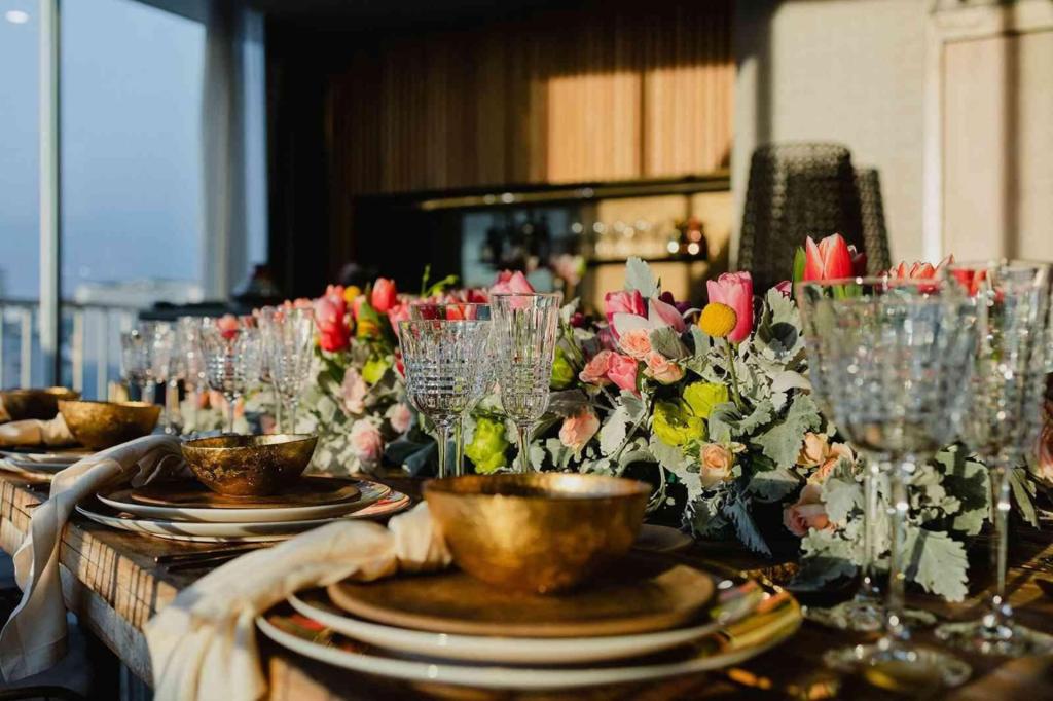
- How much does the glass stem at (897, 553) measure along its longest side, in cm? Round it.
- 10 cm
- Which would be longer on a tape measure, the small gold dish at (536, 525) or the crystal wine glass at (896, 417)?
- the crystal wine glass
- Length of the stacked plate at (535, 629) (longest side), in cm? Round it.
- 27 cm
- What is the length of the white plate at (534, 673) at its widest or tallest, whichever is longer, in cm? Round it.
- 25 cm
